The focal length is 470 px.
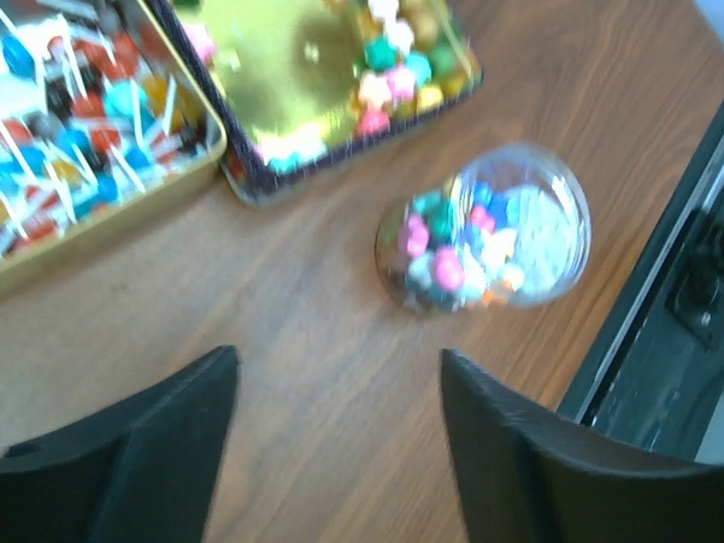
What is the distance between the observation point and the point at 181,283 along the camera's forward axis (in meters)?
0.26

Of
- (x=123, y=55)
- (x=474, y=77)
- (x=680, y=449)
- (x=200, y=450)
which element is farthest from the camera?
(x=680, y=449)

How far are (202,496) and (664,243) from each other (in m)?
0.47

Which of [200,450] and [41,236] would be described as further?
[41,236]

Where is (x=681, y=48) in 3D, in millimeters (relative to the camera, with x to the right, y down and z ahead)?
(346, -242, 507)

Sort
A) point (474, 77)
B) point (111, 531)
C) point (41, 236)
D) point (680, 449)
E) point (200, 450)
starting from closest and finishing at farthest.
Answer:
point (111, 531) < point (200, 450) < point (41, 236) < point (474, 77) < point (680, 449)

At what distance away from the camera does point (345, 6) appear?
330mm

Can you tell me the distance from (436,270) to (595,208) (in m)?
0.22

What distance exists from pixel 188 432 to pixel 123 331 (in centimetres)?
16.7

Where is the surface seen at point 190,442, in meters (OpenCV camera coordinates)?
(-0.039, 0.039, 0.105)

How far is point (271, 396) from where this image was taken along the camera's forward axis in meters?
0.27

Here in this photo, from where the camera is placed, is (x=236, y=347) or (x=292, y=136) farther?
(x=292, y=136)

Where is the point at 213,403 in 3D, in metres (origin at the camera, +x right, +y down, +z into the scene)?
(-0.038, 0.034, 0.121)

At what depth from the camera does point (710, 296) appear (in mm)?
434

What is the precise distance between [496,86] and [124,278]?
313 mm

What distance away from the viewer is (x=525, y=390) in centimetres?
34.8

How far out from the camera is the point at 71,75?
244mm

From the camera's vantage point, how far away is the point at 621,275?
0.41 m

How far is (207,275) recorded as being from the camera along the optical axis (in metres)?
0.27

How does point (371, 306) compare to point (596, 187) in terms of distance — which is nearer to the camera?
point (371, 306)

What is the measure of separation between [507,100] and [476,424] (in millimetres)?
348

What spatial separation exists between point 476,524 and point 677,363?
0.41m

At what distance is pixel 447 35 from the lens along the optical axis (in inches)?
12.47
